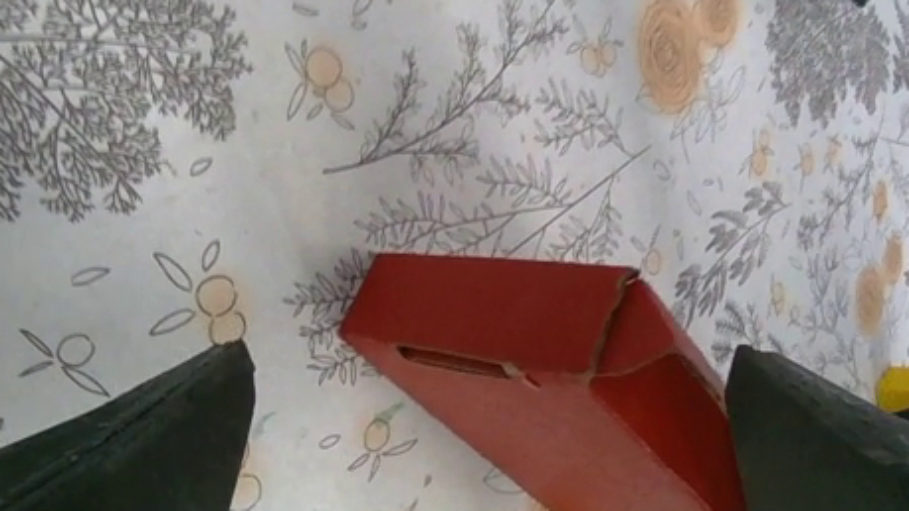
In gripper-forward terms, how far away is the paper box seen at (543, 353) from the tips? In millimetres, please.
That'd be 13 millimeters.
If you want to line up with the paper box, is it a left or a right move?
Hmm, right.
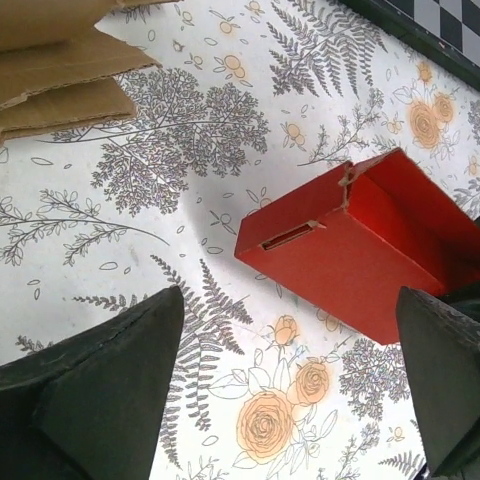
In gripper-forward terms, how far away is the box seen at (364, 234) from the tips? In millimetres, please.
That'd be 41 millimeters.
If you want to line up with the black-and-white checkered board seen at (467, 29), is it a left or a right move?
Hmm, right.
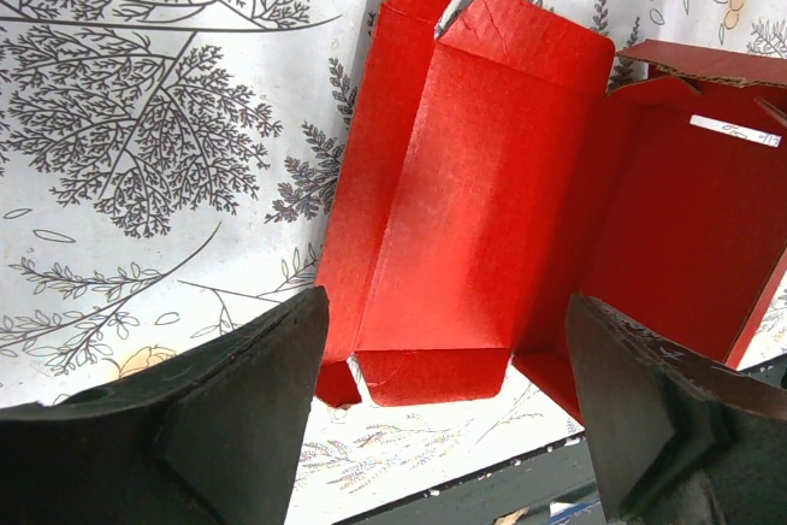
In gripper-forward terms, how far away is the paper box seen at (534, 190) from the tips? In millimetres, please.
That'd be 66 millimeters.
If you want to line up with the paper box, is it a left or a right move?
Hmm, right.
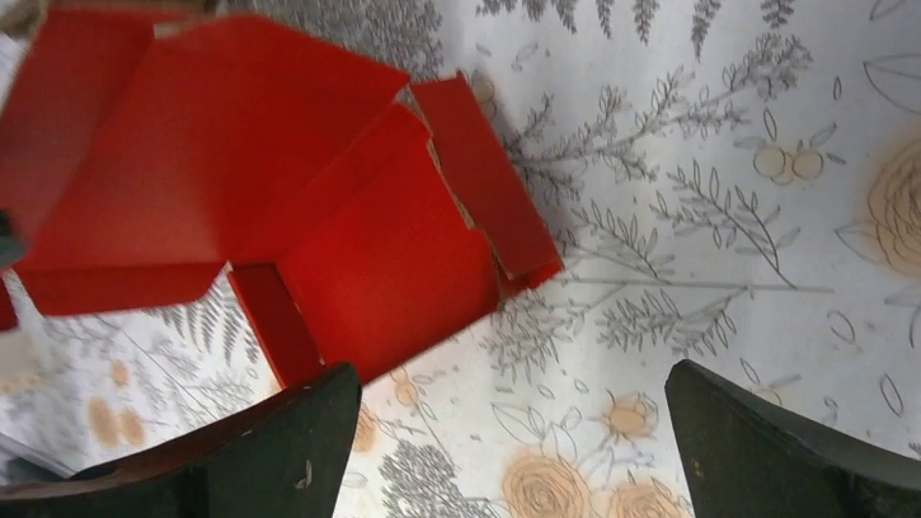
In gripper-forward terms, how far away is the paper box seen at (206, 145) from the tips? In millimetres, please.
That'd be 63 millimeters.
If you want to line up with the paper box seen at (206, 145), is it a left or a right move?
Hmm, left.
